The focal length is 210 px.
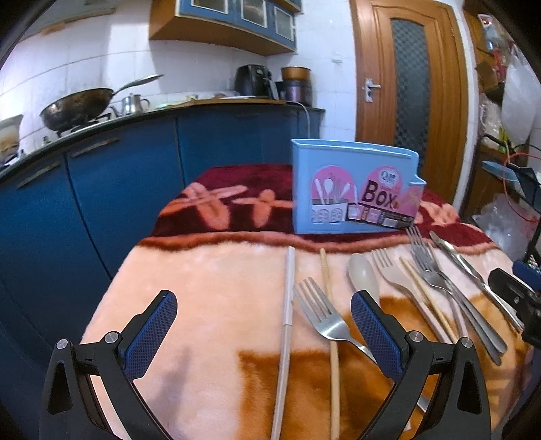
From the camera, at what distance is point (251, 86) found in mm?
1035

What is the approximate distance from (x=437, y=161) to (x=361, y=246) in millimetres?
1447

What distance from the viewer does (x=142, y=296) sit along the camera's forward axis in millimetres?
167

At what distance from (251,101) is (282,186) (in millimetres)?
610

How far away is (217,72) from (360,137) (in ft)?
3.615

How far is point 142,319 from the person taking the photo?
0.076 m

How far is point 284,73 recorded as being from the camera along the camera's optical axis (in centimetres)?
120.6

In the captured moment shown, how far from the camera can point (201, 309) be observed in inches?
6.25

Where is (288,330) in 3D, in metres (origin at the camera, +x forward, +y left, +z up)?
(0.139, -0.017, -0.072)

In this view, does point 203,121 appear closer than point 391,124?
Yes

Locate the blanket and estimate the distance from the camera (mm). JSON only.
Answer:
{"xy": [210, 305], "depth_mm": 162}

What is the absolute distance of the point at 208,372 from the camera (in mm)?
112

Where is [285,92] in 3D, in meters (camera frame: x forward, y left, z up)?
(1.246, -0.137, 0.993)

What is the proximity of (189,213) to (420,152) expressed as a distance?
4.977ft

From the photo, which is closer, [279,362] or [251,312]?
[279,362]

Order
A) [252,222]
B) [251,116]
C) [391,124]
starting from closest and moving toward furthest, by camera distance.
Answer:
1. [252,222]
2. [251,116]
3. [391,124]

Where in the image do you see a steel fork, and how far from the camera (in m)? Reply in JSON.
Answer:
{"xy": [320, 313], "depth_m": 0.144}

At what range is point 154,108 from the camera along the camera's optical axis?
34.68 inches

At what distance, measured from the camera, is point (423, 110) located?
36.31 inches
